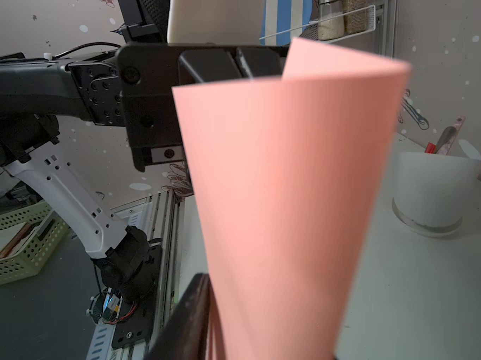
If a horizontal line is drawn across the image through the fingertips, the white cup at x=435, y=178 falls above it.
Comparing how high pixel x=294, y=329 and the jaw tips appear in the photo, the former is lower.
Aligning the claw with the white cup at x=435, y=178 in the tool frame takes 327 mm right and 131 mm down.
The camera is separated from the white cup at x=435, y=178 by 397 mm.
